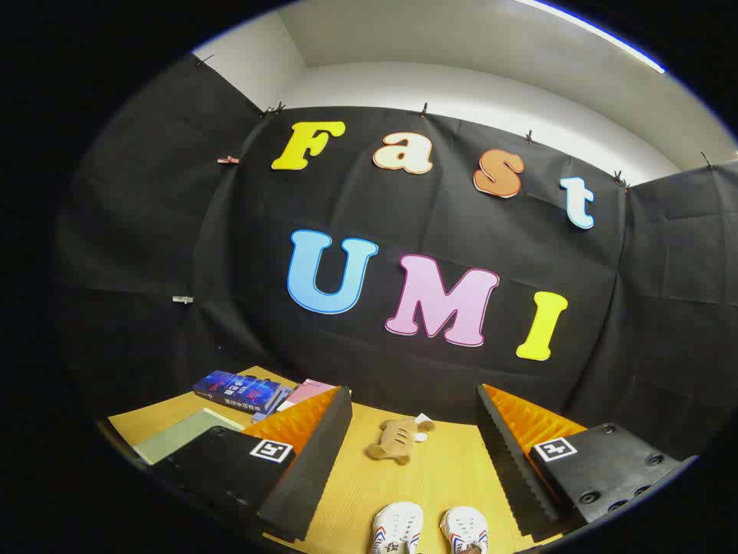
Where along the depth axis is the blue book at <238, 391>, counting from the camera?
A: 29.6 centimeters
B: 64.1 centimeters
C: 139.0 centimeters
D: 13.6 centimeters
B: 64.1 centimeters
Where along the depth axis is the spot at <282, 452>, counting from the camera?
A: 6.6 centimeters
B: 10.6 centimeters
A: 6.6 centimeters
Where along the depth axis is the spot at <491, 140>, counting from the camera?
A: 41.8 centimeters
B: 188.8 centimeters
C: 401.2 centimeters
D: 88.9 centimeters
D: 88.9 centimeters
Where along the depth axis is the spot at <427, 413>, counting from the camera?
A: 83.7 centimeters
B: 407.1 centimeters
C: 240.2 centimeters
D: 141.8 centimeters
A: 83.7 centimeters
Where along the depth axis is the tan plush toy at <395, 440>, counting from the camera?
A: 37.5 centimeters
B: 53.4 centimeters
B: 53.4 centimeters
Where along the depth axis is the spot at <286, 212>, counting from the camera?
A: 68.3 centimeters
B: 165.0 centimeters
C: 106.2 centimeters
C: 106.2 centimeters
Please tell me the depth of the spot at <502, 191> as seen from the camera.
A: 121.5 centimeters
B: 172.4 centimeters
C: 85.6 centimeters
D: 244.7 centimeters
C: 85.6 centimeters
